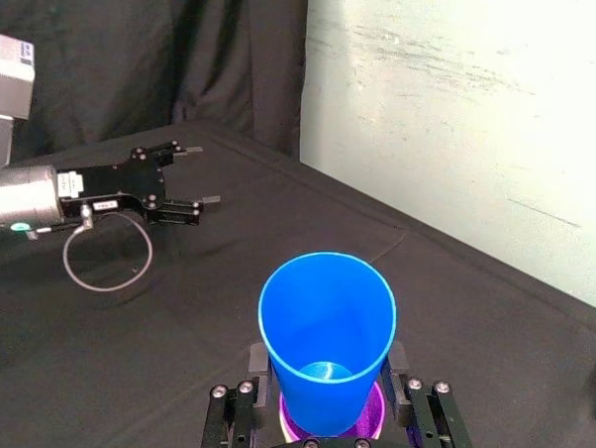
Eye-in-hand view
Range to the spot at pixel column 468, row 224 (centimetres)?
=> 80.5 centimetres
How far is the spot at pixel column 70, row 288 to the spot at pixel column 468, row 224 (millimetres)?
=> 717 millimetres
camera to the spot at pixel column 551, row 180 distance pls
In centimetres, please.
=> 65.1 centimetres
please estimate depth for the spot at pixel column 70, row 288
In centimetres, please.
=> 44.1 centimetres
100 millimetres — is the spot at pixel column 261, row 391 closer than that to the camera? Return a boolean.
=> False
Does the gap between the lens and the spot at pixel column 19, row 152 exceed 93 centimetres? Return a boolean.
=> False
